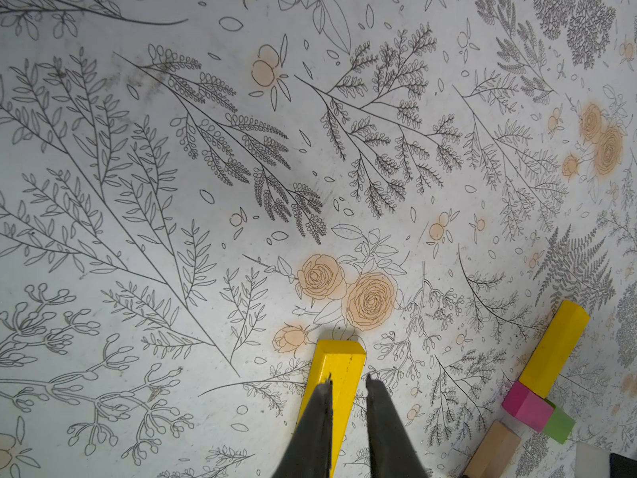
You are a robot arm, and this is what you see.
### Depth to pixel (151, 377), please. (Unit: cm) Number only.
14.7

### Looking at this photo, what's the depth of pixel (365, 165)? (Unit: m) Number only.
0.158

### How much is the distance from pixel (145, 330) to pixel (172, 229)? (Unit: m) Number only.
0.050

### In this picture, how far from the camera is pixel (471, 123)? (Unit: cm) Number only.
17.4

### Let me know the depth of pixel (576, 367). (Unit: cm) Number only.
28.7

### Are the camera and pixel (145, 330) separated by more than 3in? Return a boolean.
true

